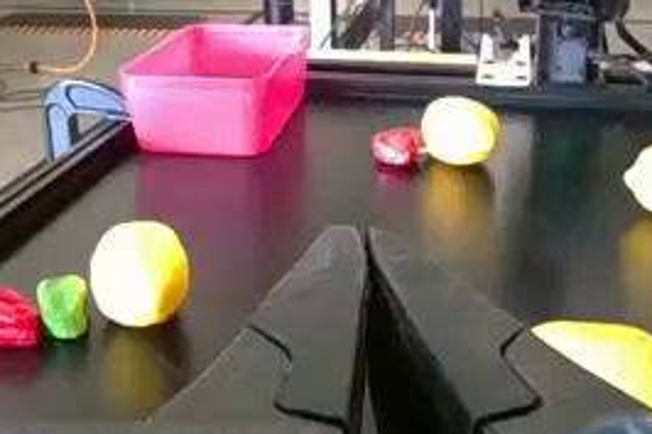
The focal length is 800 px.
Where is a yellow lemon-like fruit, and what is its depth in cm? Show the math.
Position in the image: (140, 258)
Edges: (139, 221), (139, 327)
Apparent size = 327 - 221 = 106 px
True size: about 5.5 cm
Depth = focal length * true size / apparent size = 800 * 5.5 / 106 = 41.5 cm
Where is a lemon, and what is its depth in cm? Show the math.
Position in the image: (457, 121)
Edges: (422, 132), (498, 132)
Apparent size = 498 - 422 = 76 px
True size: about 5.7 cm
Depth = focal length * true size / apparent size = 800 * 5.7 / 76 = 60.0 cm
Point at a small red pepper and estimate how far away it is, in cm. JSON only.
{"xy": [6, 317], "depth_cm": 40.2}
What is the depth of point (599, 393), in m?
0.063
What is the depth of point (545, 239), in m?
0.495
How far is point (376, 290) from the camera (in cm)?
8.6
